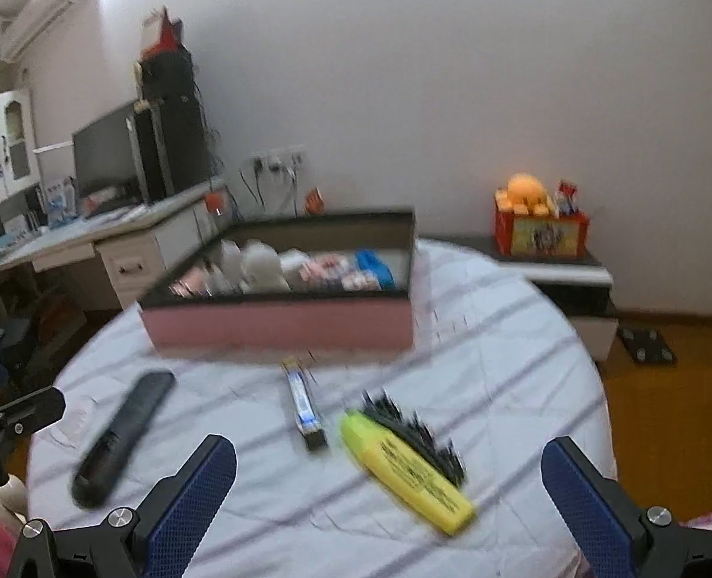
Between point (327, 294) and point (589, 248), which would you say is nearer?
point (327, 294)

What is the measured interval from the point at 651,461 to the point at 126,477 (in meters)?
1.298

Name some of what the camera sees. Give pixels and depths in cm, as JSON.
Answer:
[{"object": "remote", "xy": [123, 437], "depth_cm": 22.5}, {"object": "low cabinet", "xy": [566, 280], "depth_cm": 104.7}, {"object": "black comb", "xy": [417, 434], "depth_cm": 20.9}, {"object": "yellow highlighter", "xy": [408, 473], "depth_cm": 18.2}, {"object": "slim blue-and-white box", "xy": [304, 405], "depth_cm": 23.8}, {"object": "red toy box", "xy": [539, 232], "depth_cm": 115.4}]

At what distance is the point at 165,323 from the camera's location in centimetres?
34.2

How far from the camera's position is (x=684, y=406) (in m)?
0.920

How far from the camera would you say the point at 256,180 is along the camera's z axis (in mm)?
1462

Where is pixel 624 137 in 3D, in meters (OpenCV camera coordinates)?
(1.044, -0.655, 1.090)

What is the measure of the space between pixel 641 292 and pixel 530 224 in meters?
0.817

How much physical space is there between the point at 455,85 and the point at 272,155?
759mm

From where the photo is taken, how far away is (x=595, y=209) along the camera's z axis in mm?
1260

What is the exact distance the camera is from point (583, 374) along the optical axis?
0.248 meters

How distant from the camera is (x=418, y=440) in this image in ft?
0.672

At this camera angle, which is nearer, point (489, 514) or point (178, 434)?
point (489, 514)

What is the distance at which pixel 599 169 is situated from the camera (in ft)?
3.878

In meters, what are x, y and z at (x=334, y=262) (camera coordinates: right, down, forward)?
(-0.025, -0.030, 0.418)

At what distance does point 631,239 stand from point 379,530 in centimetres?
166.4

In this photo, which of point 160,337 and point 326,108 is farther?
point 326,108

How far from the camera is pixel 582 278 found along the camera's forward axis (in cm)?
103.4
